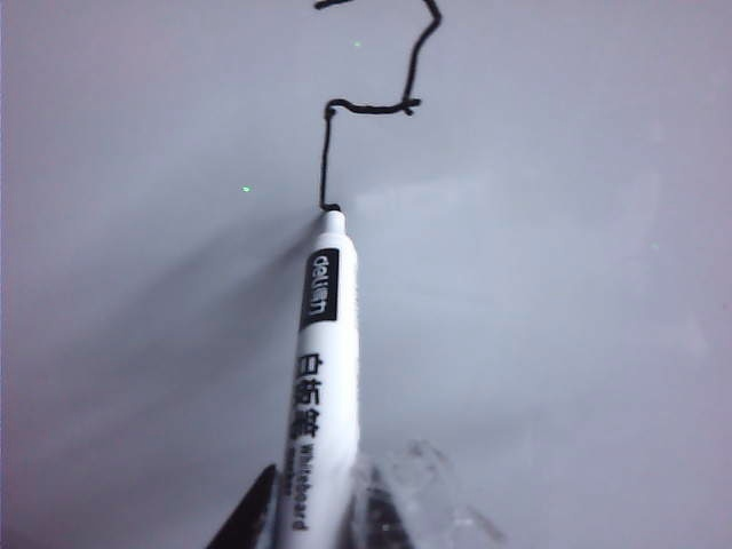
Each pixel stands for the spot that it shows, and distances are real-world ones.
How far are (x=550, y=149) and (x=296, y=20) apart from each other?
7.4 cm

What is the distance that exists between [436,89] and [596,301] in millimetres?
77

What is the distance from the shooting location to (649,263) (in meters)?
0.15

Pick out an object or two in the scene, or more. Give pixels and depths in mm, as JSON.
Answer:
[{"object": "white-barrelled marker pen", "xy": [320, 378], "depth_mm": 107}]

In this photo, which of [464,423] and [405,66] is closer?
[405,66]

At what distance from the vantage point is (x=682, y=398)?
0.16m

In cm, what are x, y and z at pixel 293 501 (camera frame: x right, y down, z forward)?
(-1.3, 3.8, 8.7)

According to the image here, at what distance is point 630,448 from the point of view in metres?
0.17

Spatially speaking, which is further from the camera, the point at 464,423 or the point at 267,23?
the point at 464,423

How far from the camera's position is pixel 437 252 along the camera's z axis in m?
0.16

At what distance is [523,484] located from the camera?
196 mm

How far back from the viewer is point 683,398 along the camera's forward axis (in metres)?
0.16

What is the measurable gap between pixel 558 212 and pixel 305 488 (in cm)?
9.8

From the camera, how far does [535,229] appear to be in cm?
14.7

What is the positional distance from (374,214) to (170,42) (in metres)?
0.07

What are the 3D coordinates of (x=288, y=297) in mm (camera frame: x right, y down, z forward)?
(-29, 9, 179)

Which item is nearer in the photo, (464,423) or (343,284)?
(343,284)

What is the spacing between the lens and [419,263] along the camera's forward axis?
162 mm
